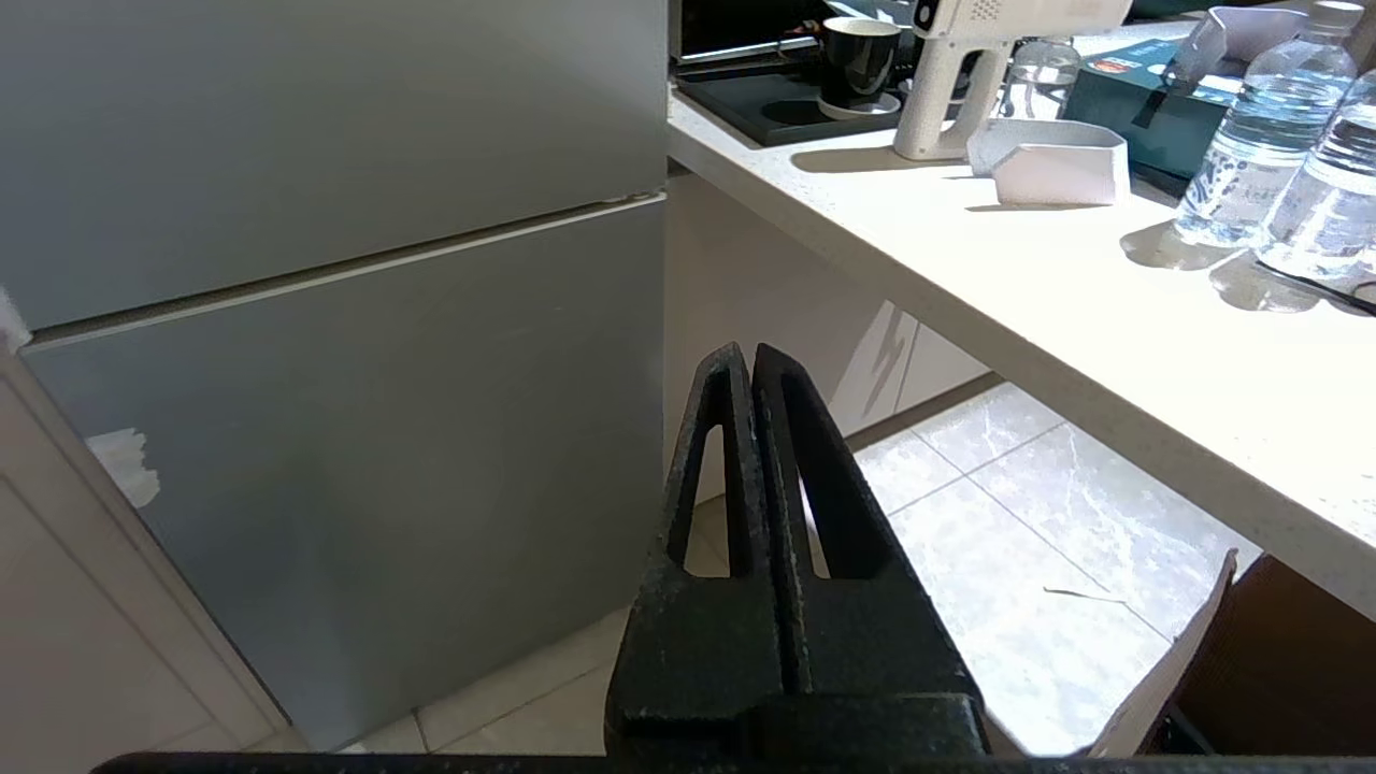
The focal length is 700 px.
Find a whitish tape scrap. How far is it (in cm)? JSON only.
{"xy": [116, 447], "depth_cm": 64.0}
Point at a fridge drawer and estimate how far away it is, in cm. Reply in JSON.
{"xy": [393, 412], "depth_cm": 76.9}
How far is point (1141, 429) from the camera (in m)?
0.450
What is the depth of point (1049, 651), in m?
1.223
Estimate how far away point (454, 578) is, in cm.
97.6
